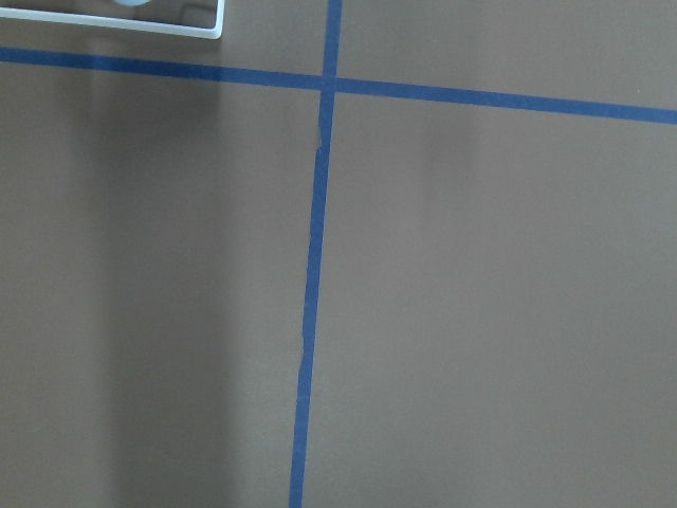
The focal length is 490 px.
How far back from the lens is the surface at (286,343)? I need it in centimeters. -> Roughly 35.7cm.
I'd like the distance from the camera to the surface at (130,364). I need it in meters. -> Roughly 0.352m.
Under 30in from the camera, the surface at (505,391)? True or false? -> True.
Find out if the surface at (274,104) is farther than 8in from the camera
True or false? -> True.
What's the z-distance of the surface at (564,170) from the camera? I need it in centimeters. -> Roughly 35.7cm.
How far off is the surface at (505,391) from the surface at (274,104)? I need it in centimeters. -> Roughly 27.0cm.
